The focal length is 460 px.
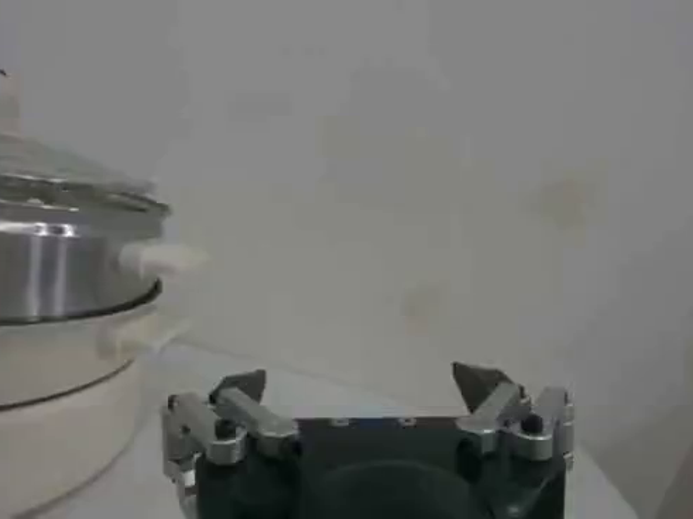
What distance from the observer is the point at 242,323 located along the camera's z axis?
658mm

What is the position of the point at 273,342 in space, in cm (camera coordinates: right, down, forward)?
(-10.5, 11.8, 65.6)

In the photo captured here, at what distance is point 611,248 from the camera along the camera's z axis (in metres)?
0.59

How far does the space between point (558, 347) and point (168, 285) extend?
55.3 centimetres

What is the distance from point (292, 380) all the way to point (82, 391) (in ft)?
1.11

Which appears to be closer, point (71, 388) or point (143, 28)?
point (71, 388)

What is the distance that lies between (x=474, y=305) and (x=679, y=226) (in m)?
0.27

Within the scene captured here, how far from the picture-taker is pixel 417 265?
62.0cm

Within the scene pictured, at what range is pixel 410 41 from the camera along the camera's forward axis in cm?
58.3

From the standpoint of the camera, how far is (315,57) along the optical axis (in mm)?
599

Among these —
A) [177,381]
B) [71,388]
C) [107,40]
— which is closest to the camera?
[71,388]

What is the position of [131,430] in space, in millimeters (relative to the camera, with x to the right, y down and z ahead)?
(-188, 150, 397)

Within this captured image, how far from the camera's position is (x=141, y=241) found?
13.28 inches

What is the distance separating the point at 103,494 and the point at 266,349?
0.32m

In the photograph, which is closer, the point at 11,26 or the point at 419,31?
the point at 419,31

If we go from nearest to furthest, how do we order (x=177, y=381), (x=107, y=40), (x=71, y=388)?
(x=71, y=388)
(x=177, y=381)
(x=107, y=40)

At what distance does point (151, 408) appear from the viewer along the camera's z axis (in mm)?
494

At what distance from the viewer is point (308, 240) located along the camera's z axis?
2.073 ft

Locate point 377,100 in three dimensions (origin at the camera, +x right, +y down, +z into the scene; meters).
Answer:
(0.040, -0.204, 0.597)

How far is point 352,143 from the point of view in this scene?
1.993ft

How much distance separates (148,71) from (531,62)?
1.662 feet

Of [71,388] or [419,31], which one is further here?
[419,31]

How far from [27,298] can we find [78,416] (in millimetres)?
98
